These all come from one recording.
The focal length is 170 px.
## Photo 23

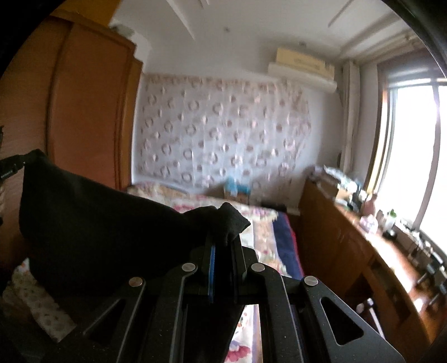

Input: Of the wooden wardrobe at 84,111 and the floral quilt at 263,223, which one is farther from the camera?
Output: The floral quilt, I'd say.
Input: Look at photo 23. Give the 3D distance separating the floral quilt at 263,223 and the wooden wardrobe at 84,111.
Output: About 1.46 m apart.
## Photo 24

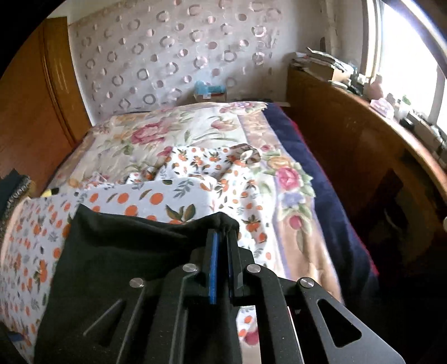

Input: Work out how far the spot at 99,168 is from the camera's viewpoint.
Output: It's 0.71 m away.
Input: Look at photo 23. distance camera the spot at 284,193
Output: Around 2.15 m.
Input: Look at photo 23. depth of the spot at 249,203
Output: Maybe 2.03 m.
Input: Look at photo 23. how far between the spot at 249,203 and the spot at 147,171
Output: Around 1.43 m, point to point.
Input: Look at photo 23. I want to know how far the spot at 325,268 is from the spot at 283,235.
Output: Close to 0.61 m.
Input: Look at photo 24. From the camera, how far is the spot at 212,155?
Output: Close to 0.69 m.
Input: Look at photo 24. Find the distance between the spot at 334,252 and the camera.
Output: That's 0.41 m.
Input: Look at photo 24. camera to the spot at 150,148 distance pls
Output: Close to 0.78 m.
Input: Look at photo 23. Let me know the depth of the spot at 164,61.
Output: It's 1.74 m away.
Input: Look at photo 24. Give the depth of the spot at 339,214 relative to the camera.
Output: About 0.49 m.
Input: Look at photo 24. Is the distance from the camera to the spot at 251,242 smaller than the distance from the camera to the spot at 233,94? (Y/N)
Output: Y
